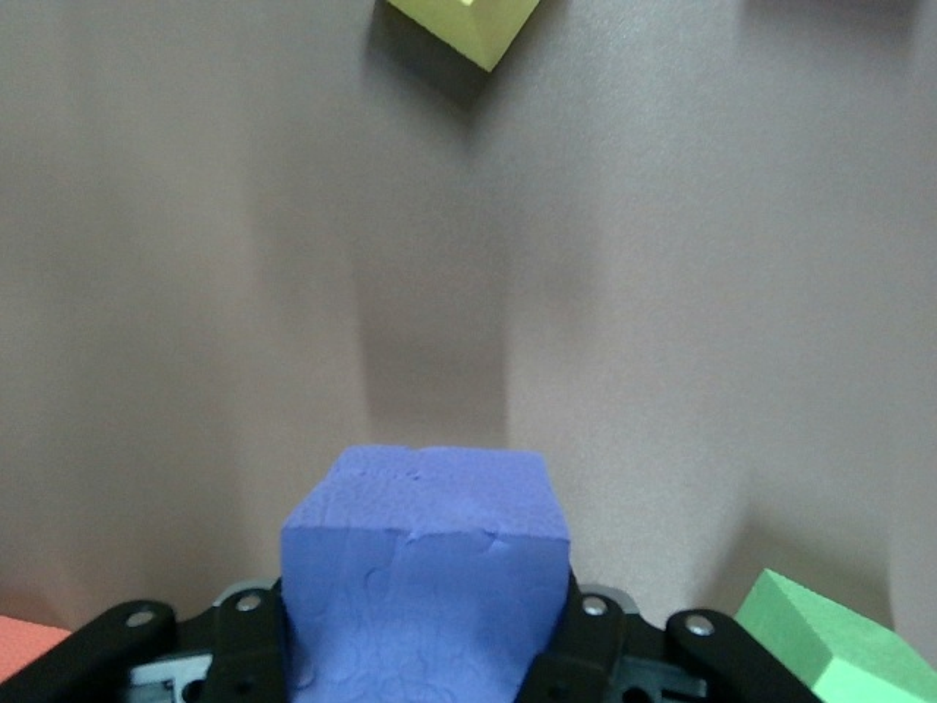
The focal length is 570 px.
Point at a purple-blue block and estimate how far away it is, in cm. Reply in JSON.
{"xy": [428, 555], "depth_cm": 11.1}
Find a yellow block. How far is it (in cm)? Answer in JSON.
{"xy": [479, 28], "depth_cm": 19.3}
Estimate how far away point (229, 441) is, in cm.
27.0
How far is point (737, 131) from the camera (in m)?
0.223
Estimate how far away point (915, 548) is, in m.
0.233
